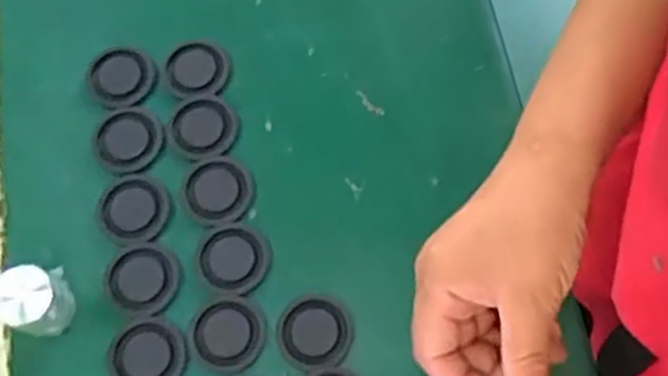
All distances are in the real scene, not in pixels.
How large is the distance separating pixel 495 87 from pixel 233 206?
0.635 ft

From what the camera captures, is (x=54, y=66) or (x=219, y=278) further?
(x=54, y=66)

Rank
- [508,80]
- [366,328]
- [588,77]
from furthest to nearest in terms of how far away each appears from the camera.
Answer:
1. [508,80]
2. [366,328]
3. [588,77]

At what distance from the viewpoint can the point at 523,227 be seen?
352 millimetres

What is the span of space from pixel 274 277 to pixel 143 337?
8.7cm

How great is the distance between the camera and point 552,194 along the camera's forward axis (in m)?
0.349

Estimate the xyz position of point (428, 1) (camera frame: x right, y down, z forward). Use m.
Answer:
(0.068, -0.133, 0.557)

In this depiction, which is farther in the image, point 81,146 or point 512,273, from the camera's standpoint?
point 81,146

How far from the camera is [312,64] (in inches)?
21.38

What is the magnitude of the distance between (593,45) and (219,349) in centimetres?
28.2

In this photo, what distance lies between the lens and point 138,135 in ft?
1.734

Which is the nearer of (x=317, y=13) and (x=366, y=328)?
(x=366, y=328)

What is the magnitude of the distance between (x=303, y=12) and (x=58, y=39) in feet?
0.563

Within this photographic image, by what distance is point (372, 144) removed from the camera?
52.6cm

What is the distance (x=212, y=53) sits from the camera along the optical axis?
54.4 centimetres

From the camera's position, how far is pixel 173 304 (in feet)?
1.615

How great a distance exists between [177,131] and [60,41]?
0.109 m

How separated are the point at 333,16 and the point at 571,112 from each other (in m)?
0.250

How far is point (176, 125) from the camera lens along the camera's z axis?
53.0cm

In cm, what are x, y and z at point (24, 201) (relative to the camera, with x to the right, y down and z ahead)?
(-20.3, 0.8, 52.5)

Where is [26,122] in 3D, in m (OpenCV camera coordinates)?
(-0.210, -0.045, 0.546)

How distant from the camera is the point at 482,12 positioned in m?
0.546

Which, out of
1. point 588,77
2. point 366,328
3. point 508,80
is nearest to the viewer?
point 588,77
